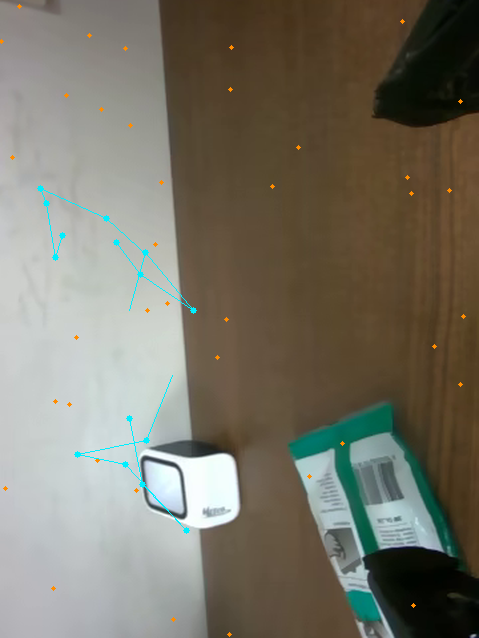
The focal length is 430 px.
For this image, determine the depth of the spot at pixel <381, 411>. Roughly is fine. 12 in
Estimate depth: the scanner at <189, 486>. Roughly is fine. 20 in
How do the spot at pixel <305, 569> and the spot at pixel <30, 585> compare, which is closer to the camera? the spot at pixel <305, 569>
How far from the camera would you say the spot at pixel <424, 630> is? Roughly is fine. 3 in
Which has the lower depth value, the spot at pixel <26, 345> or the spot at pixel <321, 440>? the spot at pixel <321, 440>
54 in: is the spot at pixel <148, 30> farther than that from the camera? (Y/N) N
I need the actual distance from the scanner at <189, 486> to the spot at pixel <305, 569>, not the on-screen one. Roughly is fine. 6 in
